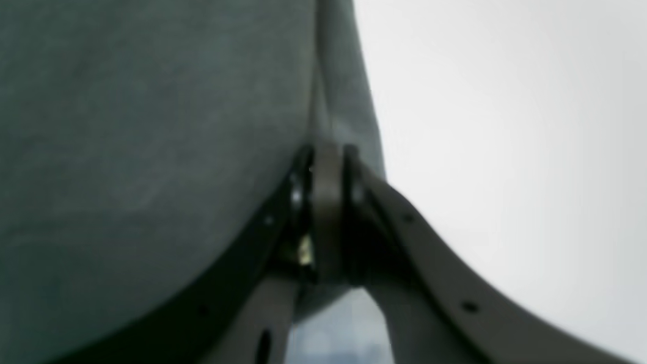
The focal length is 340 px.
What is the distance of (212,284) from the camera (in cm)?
6.4

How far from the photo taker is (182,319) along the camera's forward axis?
55mm

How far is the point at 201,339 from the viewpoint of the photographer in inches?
2.01

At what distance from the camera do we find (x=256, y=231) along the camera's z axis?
8.0 centimetres

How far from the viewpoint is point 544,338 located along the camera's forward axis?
0.164 feet

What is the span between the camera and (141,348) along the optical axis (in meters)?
0.050

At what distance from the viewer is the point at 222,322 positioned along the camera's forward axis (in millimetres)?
54

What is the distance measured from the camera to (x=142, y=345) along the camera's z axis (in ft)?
0.164

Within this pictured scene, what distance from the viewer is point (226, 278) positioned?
6.5 cm
